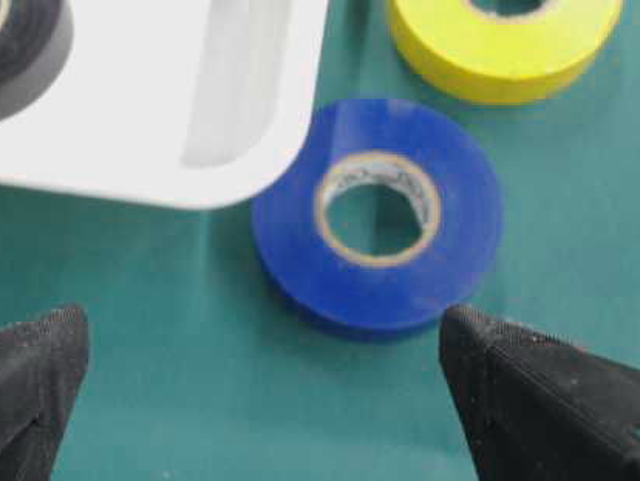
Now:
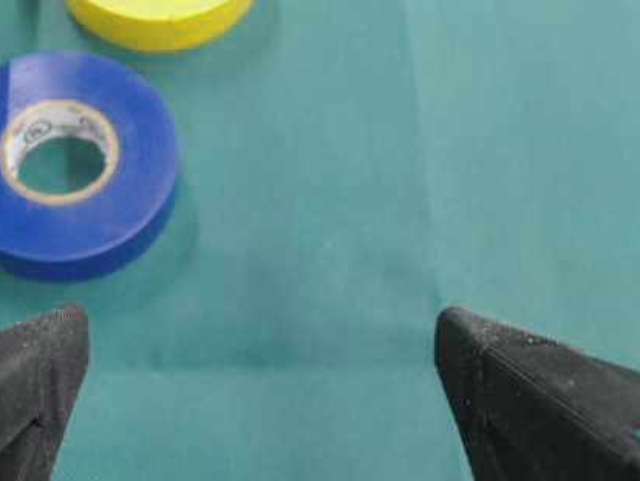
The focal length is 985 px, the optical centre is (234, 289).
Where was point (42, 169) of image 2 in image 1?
[353, 222]
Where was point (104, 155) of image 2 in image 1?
[420, 217]
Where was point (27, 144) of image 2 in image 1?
[338, 190]
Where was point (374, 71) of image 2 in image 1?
out of view
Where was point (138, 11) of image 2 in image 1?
[476, 65]
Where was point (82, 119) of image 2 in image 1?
[402, 174]
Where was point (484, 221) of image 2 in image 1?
out of view
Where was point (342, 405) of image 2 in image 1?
out of view
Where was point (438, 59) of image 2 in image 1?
out of view
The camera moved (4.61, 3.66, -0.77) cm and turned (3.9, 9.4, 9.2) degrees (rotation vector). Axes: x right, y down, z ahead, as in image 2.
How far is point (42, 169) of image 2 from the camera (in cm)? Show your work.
Same point in image 1: (353, 222)
Lens distortion: small
Corrected for the turn = (353, 222) rotated by (-3.9, -9.4, -9.2) degrees = (185, 284)
Parallax in x = 185 - 42 = 143 px
Pixels from centre = 185 - 234 = -49 px
Depth = (focal length * move right - pixels from centre * move ahead) / parallax = (985 * 4.61 - (-49) * (-0.77)) / 143 = (4540.85 - 37.73) / 143 = 4503.12 / 143 = 31.5 cm
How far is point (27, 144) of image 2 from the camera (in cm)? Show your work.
Same point in image 1: (338, 190)
Lens distortion: small
Corrected for the turn = (338, 190) rotated by (-3.9, -9.4, -9.2) degrees = (165, 255)
Parallax in x = 165 - 27 = 138 px
Pixels from centre = 165 - 234 = -69 px
Depth = (focal length * move right - pixels from centre * move ahead) / parallax = (985 * 4.61 - (-69) * (-0.77)) / 138 = (4540.85 - 53.13) / 138 = 4487.72 / 138 = 32.5 cm
